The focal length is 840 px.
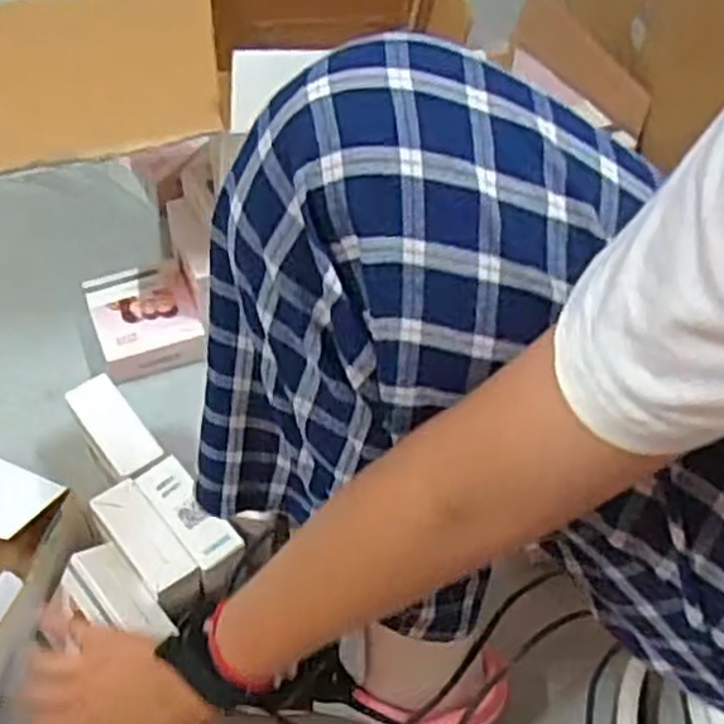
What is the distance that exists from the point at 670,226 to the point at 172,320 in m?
0.574

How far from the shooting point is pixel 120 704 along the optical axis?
1.609 ft

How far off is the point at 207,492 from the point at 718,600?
0.295m

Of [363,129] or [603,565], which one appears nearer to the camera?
[363,129]

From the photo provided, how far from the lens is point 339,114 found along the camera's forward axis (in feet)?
1.132

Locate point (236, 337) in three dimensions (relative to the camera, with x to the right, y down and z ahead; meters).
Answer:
(-0.068, -0.011, 0.454)

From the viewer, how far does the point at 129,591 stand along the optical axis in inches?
22.80

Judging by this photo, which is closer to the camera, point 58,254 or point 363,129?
point 363,129

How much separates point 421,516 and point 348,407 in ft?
0.215

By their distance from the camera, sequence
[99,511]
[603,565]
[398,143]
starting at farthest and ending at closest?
1. [99,511]
2. [603,565]
3. [398,143]

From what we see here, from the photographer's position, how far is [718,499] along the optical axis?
0.391 meters

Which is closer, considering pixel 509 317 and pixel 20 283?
pixel 509 317

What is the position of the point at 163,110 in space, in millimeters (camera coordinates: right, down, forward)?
(-189, -226, 832)

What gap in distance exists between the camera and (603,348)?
0.287 metres

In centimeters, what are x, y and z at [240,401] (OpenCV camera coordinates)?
(-7.0, 2.3, 47.8)

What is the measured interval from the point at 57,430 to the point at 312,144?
500 mm

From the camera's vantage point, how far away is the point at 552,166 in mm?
360

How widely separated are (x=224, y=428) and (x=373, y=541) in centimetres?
15.0

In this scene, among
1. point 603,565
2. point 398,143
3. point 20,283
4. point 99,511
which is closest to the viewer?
point 398,143

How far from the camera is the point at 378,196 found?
1.131 feet

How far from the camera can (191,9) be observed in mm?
769

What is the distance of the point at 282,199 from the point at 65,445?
46.7 cm

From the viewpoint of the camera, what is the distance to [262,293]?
0.386 meters
